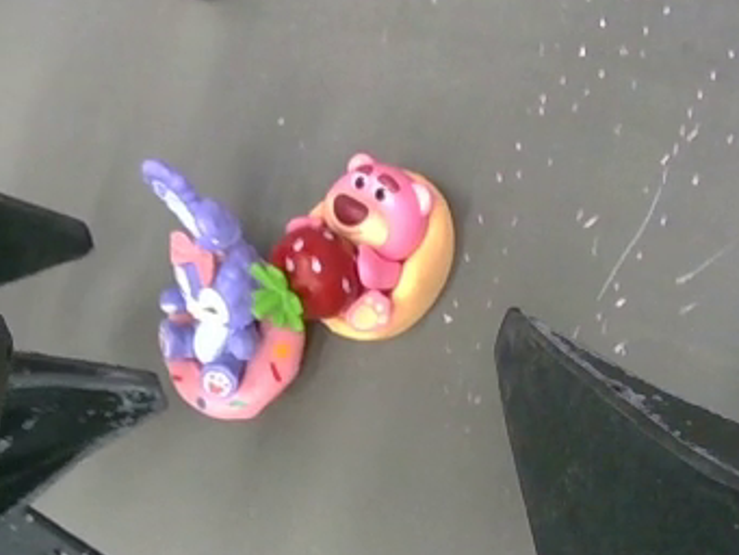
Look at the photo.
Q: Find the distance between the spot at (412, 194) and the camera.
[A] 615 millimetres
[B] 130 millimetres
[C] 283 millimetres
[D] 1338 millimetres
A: C
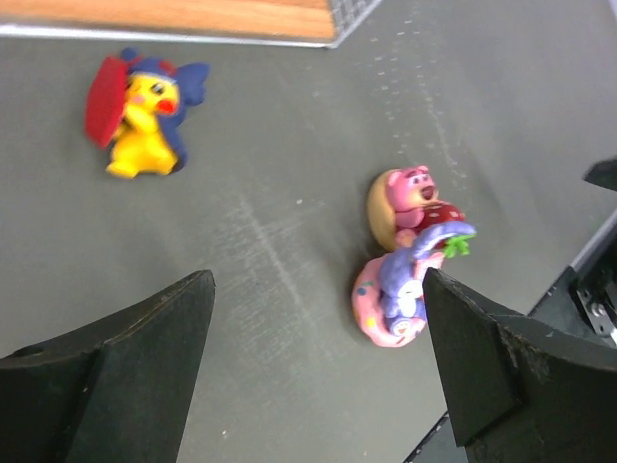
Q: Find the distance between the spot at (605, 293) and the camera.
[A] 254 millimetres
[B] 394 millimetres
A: B
